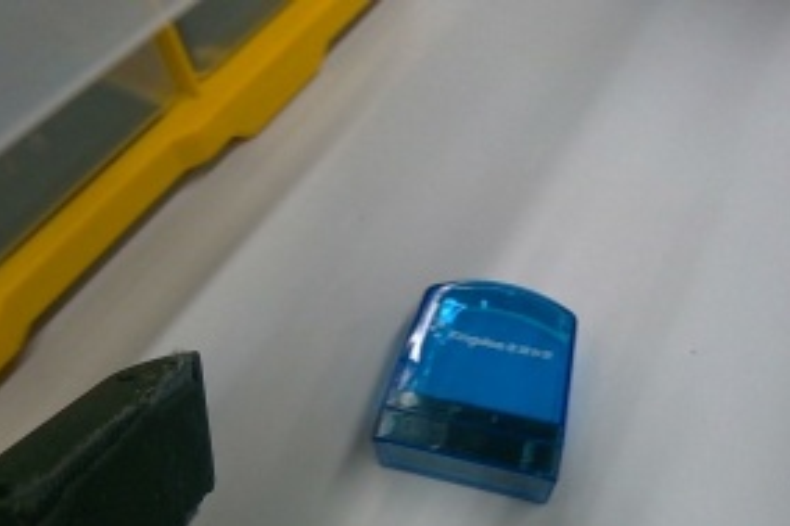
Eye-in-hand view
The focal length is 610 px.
How wide does the hand have to open to take the blue box at (468, 429)? Use inches. Number only. -> 1.9
Say the depth of the blue box at (468, 429). Use inches. Number only. -> 6.4
